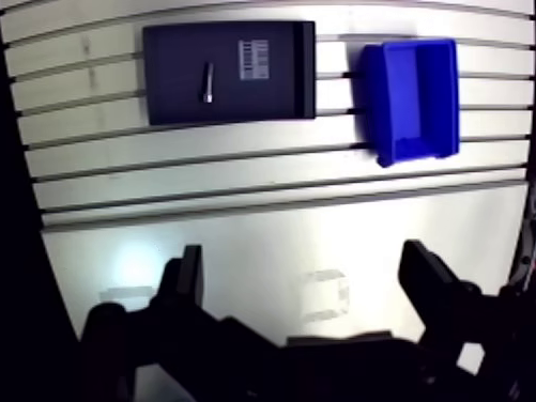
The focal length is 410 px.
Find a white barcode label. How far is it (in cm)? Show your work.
Location: (251, 55)
Edges: (239, 59), (268, 59)
Size in pixels = 268 - 239 = 29 px
Physical size ≈ 3.6 cm
Depth = focal length × physical size / size in pixels = 410 × 3.6 / 29 = 50.9 cm
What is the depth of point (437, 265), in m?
0.14
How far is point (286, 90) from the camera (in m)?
0.51
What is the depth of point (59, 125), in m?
0.52
